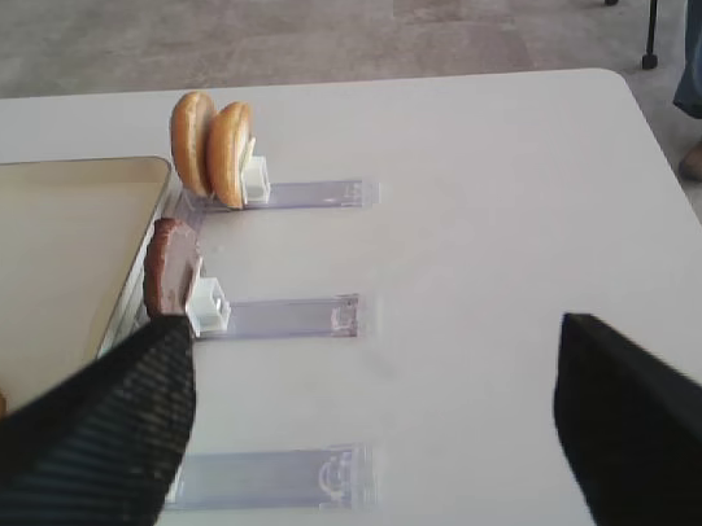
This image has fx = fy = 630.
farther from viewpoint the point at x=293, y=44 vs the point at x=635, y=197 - the point at x=293, y=44
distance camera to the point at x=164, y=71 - 2.38 m
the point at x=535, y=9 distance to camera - 2.52 m
